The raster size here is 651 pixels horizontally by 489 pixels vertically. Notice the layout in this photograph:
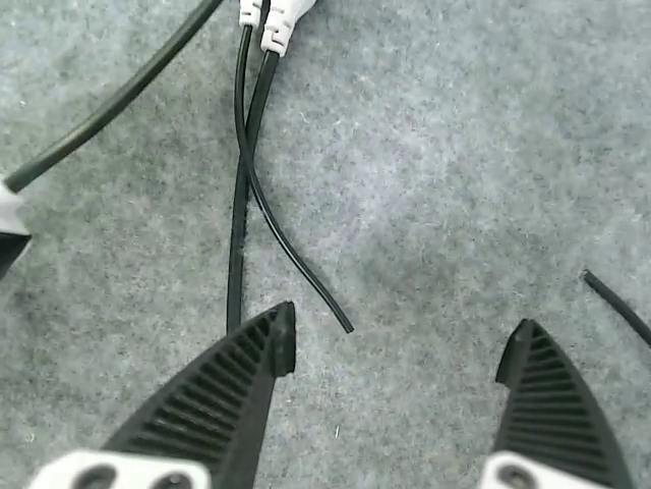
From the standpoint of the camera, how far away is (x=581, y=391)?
0.090m

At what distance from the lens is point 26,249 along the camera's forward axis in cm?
17.8

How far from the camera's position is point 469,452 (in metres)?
0.189

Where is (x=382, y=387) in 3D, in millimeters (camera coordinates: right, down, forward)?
(25, 60, 187)

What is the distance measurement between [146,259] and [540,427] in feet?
0.486

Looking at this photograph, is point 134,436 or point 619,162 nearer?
point 134,436

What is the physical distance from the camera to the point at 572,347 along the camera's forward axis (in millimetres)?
193

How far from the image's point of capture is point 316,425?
0.185 metres

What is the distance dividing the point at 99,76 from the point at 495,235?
0.566 ft

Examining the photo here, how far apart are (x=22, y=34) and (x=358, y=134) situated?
0.139 meters

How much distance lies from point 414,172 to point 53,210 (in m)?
0.144

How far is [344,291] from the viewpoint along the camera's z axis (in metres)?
0.187

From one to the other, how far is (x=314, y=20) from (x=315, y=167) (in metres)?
0.061

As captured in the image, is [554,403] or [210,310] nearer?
[554,403]

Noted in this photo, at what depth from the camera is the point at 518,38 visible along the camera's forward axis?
0.198 meters

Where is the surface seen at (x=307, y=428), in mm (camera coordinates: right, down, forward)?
(-5, 75, 184)

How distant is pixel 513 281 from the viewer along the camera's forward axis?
192 mm

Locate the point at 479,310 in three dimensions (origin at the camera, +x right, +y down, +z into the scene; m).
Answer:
(0.066, 0.029, 0.191)

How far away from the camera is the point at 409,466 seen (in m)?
0.187

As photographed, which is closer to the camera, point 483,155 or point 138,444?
point 138,444

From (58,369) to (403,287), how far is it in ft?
0.453
